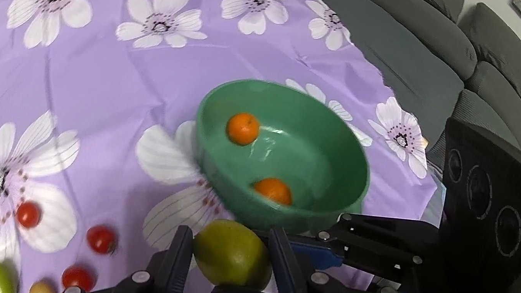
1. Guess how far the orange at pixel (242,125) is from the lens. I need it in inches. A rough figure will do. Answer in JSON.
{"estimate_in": 12}
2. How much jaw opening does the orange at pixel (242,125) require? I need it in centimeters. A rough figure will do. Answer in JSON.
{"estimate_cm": 4}
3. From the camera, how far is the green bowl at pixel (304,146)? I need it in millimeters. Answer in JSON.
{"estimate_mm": 326}
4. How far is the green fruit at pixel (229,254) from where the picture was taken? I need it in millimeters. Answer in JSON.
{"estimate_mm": 110}
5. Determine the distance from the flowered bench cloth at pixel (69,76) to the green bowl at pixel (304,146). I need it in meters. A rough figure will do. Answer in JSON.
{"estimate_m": 0.40}
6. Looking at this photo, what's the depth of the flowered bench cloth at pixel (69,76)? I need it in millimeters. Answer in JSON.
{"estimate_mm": 306}
